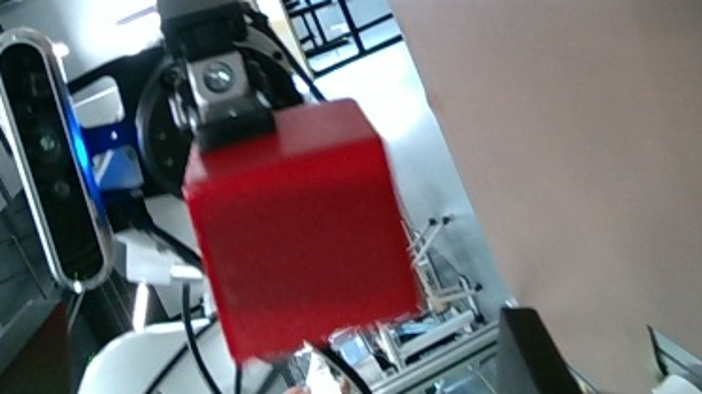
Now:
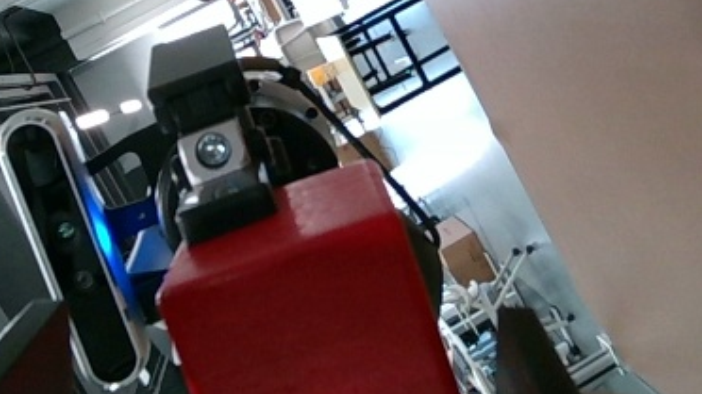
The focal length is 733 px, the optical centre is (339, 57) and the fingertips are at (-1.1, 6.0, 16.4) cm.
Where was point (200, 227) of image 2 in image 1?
[214, 138]
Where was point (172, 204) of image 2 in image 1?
[155, 125]
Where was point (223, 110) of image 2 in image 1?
[225, 44]
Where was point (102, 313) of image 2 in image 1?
[75, 220]
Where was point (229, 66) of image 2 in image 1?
[232, 7]
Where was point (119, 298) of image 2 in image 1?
[92, 208]
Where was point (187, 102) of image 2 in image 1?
[194, 34]
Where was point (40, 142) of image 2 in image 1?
[30, 60]
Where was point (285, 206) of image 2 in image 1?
[284, 127]
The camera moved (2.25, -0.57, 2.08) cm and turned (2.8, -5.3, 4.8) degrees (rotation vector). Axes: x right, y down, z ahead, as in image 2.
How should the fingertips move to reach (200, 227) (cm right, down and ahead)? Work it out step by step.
Same point in image 1: (214, 138)
Lens distortion: small
Without the rotation = (214, 138) rotated by (-2.8, 5.3, -4.8) degrees = (291, 181)
Shift in x = 291 - 200 = 91 px
Pixels from centre = 291 - 339 = -48 px
Depth = (focal length * move right - pixels from centre * move ahead) / shift = (733 * 2.25 - (-48) * 2.08) / 91 = (1649.25 - (-99.84)) / 91 = 1749.09 / 91 = 19.2 cm
Right of the camera = (x - centre x) * depth / focal length = (200 - 339) * 19.2 / 733 = -3.6 cm
Down from the camera = (y - centre y) * depth / focal length = (227 - 57) * 19.2 / 733 = 4.5 cm
From the fingertips = (right, down, depth) - fingertips = (-3.6, 4.5, 19.2) - (-1.1, 6.0, 16.4) = (-2.5, -1.5, 2.8) cm
Between the fingers? no
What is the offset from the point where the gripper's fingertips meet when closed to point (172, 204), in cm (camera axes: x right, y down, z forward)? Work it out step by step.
Same point in image 1: (155, 125)
Lens distortion: small
Without the rotation = (155, 125) rotated by (-2.8, 5.3, -4.8) degrees = (232, 172)
Shift in x = 232 - 172 = 60 px
Pixels from centre = 232 - 339 = -107 px
Depth = (focal length * move right - pixels from centre * move ahead) / shift = (733 * 2.25 - (-107) * 2.08) / 60 = (1649.25 - (-222.56)) / 60 = 1871.81 / 60 = 31.2 cm
Right of the camera = (x - centre x) * depth / focal length = (172 - 339) * 31.2 / 733 = -7.1 cm
Down from the camera = (y - centre y) * depth / focal length = (204 - 57) * 31.2 / 733 = 6.3 cm
From the fingertips = (right, down, depth) - fingertips = (-7.1, 6.3, 31.2) - (-1.1, 6.0, 16.4) = (-6.0, 0.3, 14.8) cm
Between the fingers? no
